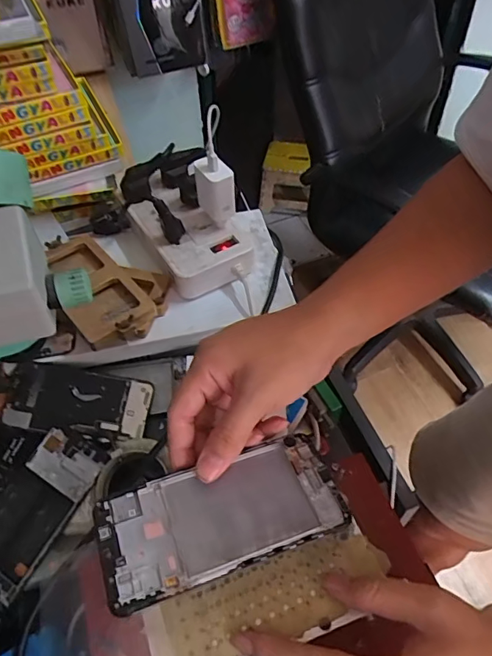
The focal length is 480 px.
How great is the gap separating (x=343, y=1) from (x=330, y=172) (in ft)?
1.104

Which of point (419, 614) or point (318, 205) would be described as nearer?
point (419, 614)

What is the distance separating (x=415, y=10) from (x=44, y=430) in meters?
1.225

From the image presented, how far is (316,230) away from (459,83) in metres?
0.669

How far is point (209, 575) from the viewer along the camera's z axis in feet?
0.940

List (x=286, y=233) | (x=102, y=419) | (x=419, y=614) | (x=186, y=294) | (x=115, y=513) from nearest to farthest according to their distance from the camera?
(x=419, y=614), (x=115, y=513), (x=102, y=419), (x=186, y=294), (x=286, y=233)

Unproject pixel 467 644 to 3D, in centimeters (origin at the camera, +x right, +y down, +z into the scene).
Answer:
(12.1, 17.3, 26.5)

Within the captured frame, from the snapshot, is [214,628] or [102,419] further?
[102,419]

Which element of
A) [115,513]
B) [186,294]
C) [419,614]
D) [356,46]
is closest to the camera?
[419,614]

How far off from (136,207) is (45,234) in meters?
0.197

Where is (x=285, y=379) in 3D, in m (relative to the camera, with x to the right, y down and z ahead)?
(0.027, 0.035, 0.325)

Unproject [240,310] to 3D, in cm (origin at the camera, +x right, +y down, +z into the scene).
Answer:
(-0.6, -2.0, 55.9)

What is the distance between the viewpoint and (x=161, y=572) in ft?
0.945

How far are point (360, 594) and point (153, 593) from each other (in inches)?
5.03

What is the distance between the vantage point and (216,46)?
41.67 inches

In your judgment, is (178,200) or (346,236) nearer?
(178,200)

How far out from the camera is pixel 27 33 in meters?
0.525

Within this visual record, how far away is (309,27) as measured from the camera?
94.2 cm

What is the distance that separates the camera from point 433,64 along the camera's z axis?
4.083 feet

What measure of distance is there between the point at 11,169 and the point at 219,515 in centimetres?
31.5

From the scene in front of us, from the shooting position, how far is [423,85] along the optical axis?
4.123 ft

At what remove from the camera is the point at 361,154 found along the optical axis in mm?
1145

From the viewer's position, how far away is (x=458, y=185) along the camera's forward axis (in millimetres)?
414
